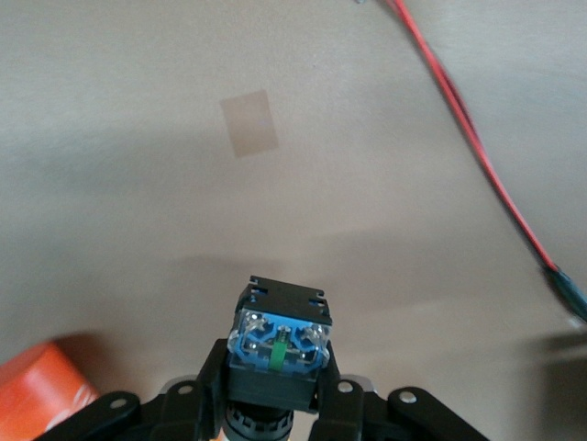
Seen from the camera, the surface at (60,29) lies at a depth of 16.3 cm.
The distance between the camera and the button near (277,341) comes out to 12.5 cm.
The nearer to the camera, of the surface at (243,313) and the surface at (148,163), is the surface at (243,313).
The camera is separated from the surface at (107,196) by 18.8 cm.
